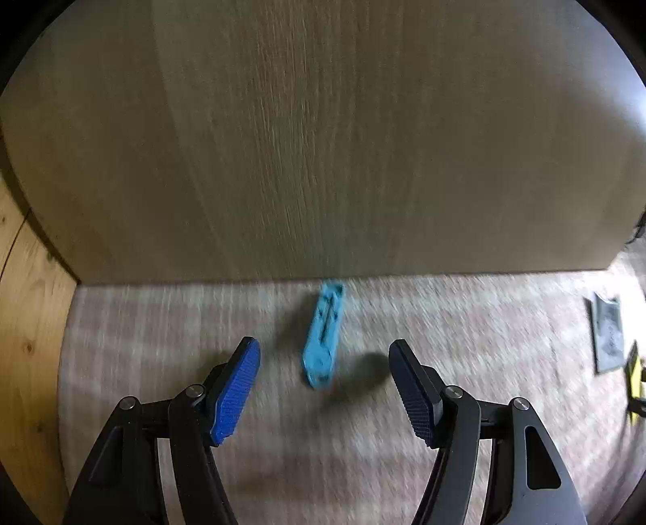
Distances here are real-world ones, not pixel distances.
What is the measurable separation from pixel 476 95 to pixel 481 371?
0.15 meters

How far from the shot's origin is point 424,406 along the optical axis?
0.237 ft

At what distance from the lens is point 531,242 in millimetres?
125

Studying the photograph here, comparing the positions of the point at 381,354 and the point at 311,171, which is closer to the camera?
the point at 311,171

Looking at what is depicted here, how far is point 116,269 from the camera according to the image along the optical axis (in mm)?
147

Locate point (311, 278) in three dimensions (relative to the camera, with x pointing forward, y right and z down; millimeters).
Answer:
(154, -6, 6)

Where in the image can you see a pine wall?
(28, 364)

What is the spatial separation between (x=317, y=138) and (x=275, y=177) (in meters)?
0.03

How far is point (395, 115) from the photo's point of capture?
78mm

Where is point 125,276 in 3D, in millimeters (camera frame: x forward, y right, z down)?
(153, -156, 6)

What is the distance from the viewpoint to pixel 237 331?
0.465 ft

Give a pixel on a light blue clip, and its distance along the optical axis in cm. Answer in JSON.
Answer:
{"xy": [325, 335], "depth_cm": 13.0}

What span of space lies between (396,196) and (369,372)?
0.305 feet

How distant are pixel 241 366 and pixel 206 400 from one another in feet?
0.09

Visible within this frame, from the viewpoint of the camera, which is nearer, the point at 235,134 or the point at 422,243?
the point at 235,134

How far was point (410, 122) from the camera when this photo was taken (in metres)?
0.08

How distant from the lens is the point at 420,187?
0.340 ft

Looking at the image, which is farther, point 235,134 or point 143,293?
point 143,293

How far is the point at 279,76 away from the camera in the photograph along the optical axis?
67 millimetres
